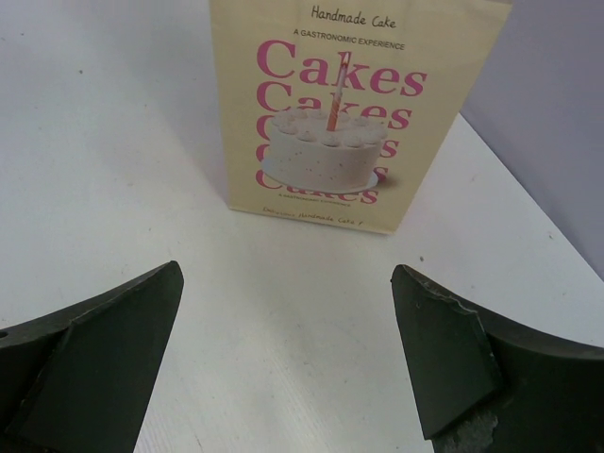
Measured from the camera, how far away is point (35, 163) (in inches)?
17.49

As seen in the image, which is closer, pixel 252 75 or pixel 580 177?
pixel 252 75

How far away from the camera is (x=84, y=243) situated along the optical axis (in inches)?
16.31

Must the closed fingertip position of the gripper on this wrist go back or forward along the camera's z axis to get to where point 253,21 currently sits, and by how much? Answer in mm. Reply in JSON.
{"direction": "forward", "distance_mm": 116}

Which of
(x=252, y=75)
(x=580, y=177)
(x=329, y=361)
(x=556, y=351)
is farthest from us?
(x=580, y=177)

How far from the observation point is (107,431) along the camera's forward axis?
93 millimetres

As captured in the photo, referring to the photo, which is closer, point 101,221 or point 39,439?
point 39,439

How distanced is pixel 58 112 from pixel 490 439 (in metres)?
0.574

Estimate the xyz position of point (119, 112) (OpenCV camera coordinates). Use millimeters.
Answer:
(-246, -160, 492)

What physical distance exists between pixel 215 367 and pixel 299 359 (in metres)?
0.089

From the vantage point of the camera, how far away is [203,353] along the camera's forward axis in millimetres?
386

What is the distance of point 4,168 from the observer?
0.436 metres

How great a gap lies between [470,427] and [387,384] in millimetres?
346

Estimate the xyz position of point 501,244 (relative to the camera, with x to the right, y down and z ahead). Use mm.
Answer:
(272, 17, 501)

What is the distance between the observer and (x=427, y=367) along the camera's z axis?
111mm

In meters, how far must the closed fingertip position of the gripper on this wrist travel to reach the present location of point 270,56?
0.205

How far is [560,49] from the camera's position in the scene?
0.442 meters

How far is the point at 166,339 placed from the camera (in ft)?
0.428

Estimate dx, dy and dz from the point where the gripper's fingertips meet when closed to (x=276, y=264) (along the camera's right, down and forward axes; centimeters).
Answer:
(-2.5, 2.2, 29.0)

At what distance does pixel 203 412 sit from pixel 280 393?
7.9 cm

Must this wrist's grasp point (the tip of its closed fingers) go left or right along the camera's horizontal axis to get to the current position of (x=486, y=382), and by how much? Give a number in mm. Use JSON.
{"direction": "right", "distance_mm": 44}

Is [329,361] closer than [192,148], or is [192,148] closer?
[329,361]

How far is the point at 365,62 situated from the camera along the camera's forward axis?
28.2 cm

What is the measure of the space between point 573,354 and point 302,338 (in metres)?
0.363

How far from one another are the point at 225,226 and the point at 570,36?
464 mm

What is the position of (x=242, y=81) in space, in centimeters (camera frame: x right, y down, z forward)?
(-5.0, -12.6, 30.7)

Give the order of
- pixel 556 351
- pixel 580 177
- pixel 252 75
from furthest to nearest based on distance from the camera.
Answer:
pixel 580 177, pixel 252 75, pixel 556 351
